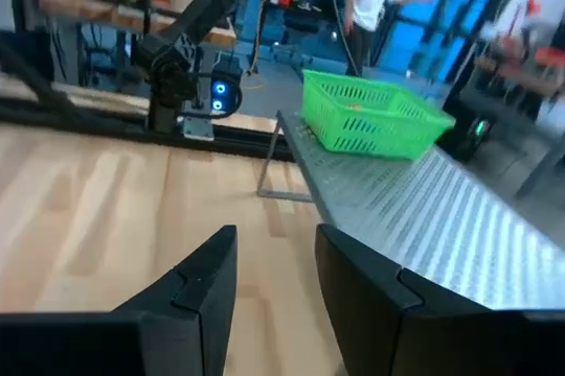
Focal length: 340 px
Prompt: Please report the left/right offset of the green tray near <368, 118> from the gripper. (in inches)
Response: Right 4.3 inches.

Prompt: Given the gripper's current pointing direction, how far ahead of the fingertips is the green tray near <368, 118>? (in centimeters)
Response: 26.0 centimeters.

